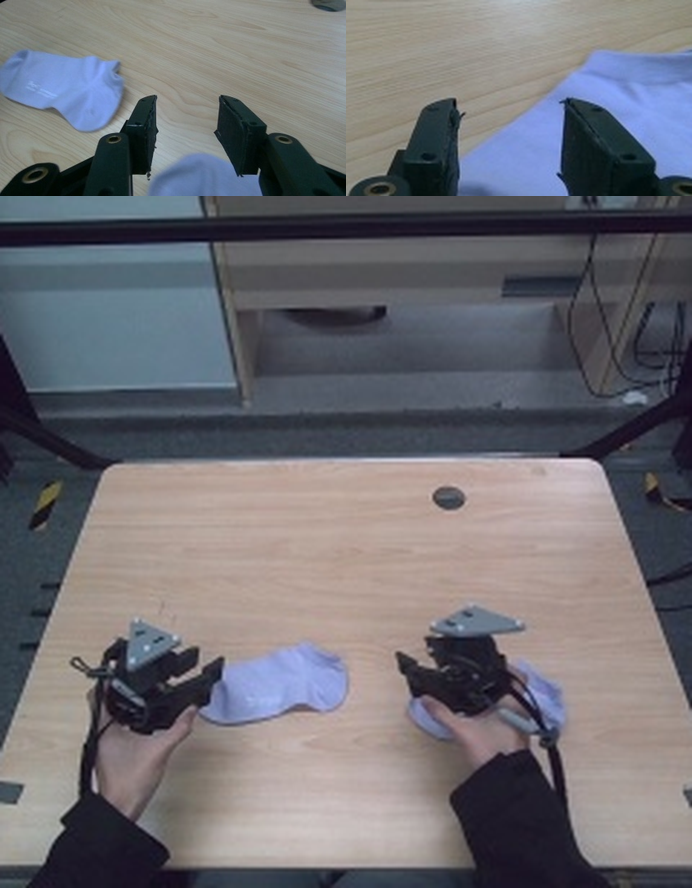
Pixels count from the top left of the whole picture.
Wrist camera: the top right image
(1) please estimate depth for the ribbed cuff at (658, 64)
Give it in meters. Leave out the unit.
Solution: 0.215
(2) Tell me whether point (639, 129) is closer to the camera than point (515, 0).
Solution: yes
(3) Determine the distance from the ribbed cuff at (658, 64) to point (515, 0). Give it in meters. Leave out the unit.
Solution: 0.100
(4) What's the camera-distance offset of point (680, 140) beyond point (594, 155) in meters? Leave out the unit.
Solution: 0.108
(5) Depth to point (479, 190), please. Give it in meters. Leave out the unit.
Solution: 0.155
